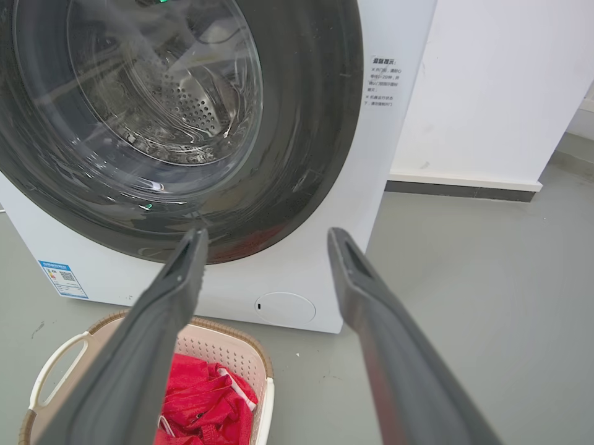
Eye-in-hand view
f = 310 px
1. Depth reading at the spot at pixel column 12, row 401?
Relative to the camera, the spot at pixel column 12, row 401 sits at a depth of 48.5 centimeters.
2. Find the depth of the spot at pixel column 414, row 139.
The distance between the lens and the spot at pixel column 414, row 139 is 99.2 centimeters.
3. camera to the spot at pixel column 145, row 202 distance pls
The distance between the camera and the spot at pixel column 145, row 202 comes out to 41.7 centimeters.
